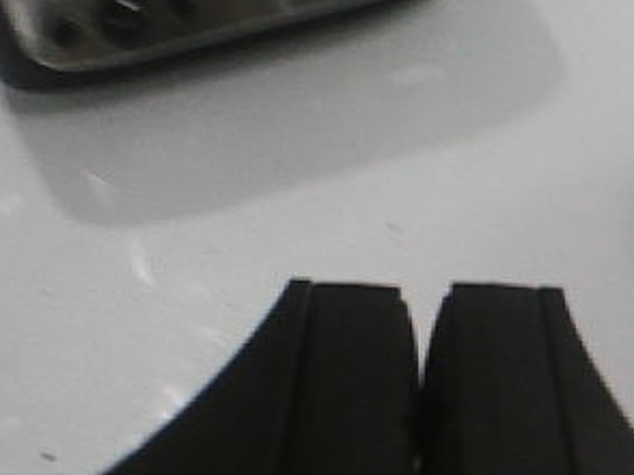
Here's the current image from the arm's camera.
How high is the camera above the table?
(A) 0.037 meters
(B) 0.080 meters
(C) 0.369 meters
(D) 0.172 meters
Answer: (C) 0.369 meters
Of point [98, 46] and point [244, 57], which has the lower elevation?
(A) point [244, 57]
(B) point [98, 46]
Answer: (A) point [244, 57]
